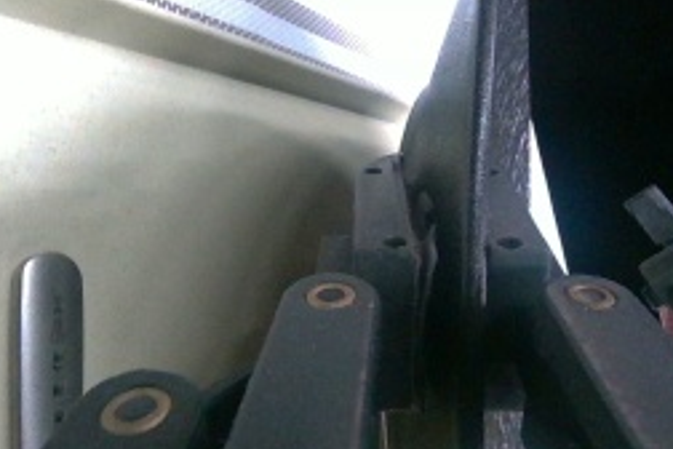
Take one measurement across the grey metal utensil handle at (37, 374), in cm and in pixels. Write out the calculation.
True span: about 1.2 cm
Edge pixels: (12, 374), (81, 374)
Span in the image = 81 - 12 = 69 px
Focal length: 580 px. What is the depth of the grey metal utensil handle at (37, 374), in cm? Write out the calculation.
Depth = focal length * true span / span in the image = 580 * 1.2 / 69 = 10.1 cm
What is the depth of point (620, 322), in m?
0.067
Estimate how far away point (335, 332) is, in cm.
6.6
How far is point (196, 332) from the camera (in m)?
0.143
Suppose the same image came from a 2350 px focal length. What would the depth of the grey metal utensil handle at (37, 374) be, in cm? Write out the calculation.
Depth = focal length * true span / span in the image = 2350 * 1.2 / 69 = 40.9 cm
